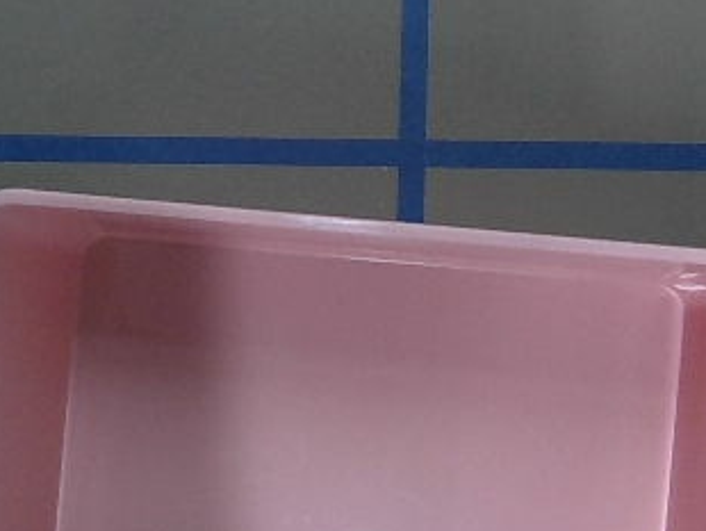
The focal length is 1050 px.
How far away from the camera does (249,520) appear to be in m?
0.394

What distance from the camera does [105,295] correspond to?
0.391 m

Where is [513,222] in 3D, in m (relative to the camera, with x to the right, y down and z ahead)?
(0.059, -0.016, 0.396)

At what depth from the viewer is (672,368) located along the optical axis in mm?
396

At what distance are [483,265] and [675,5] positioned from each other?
0.120 meters

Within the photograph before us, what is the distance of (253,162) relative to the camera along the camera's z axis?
0.394 metres

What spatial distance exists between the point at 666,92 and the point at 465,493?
0.166 m

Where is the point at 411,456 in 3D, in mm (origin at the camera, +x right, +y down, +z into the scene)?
(21, 71, 395)

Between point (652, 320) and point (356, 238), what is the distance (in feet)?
0.472

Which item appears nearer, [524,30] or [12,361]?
[12,361]

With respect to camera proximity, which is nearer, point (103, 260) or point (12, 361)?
point (12, 361)

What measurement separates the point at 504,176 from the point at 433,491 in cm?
11.9

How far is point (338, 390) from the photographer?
39.4 cm

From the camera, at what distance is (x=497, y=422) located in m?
0.395

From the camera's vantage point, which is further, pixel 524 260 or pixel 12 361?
pixel 524 260

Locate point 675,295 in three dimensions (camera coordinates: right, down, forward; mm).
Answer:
(117, 11, 394)

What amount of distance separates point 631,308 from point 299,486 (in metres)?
0.139

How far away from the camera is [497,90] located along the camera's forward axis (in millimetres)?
395

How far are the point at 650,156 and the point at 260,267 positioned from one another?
150 mm

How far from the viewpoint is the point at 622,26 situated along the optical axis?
15.57 inches

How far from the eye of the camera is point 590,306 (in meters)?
0.394
